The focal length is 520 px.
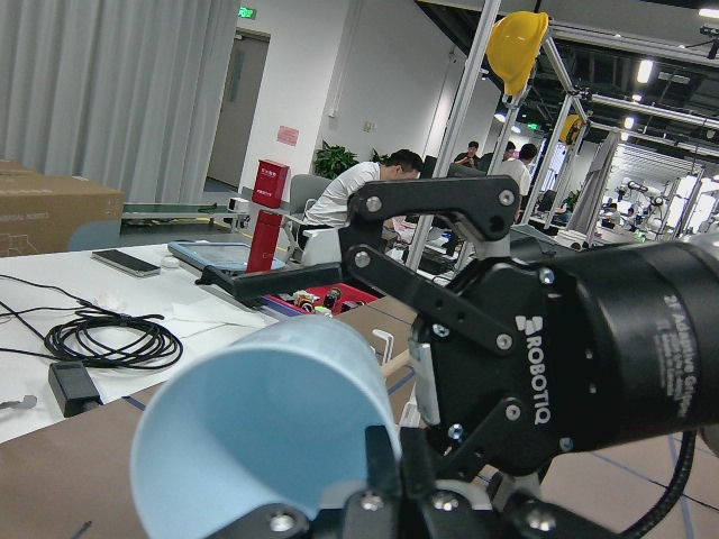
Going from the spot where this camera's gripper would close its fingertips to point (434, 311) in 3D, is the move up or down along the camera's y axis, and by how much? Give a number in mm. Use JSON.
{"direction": "up", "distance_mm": 44}

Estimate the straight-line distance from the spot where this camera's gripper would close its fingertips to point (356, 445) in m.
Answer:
0.039

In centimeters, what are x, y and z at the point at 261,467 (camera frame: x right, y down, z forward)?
(-3.7, 7.2, 19.1)

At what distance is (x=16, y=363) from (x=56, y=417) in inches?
6.40

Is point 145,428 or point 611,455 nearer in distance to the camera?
point 145,428

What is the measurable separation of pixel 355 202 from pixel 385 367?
403 mm

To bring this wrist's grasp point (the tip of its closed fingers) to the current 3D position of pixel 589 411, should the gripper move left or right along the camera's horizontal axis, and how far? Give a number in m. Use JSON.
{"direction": "right", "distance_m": 0.067}

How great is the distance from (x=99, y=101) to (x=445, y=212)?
408.0cm

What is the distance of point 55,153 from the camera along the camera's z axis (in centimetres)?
349.3

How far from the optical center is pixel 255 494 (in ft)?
0.599

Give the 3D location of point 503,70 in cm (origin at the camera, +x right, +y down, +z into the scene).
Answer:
(48.2, -68.7, 177.5)

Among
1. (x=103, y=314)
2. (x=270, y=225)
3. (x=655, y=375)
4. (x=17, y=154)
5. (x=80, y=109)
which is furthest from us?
(x=80, y=109)

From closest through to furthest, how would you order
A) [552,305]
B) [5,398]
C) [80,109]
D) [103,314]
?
[552,305], [5,398], [103,314], [80,109]

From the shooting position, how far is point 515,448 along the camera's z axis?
192 mm

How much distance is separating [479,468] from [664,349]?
7.5cm

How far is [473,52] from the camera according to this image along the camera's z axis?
1305mm

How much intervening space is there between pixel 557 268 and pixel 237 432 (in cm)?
13.2

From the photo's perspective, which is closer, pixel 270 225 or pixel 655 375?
pixel 655 375

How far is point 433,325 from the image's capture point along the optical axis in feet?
0.618

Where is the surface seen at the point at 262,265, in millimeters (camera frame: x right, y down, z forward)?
(-264, -16, 1378)

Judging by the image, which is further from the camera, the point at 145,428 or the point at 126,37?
the point at 126,37

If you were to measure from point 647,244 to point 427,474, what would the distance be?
0.138 meters

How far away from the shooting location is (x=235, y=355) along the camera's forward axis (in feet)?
0.614

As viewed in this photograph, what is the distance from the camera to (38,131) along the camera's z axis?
3.351 metres

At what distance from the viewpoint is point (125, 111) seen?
3819 mm

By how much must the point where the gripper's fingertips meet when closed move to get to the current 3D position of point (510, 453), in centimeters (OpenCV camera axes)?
(4.2, 0.9, 3.1)

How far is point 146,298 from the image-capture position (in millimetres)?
1172
